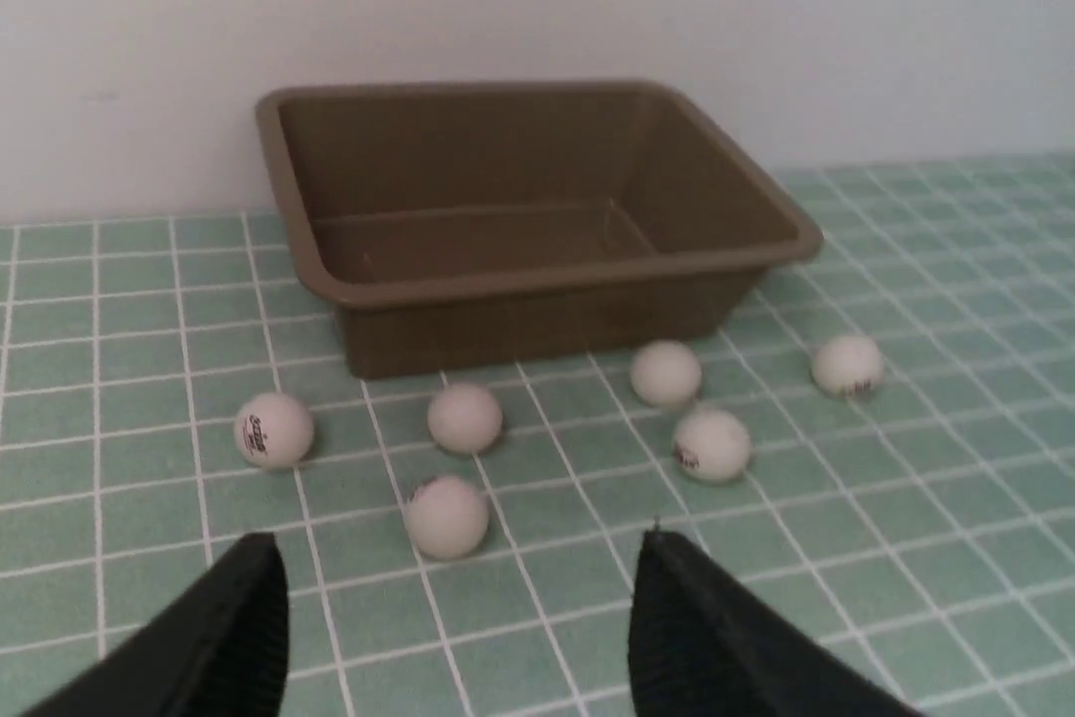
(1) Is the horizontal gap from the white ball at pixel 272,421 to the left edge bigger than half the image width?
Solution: No
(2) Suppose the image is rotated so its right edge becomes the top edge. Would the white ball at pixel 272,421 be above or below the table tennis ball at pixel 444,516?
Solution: Below
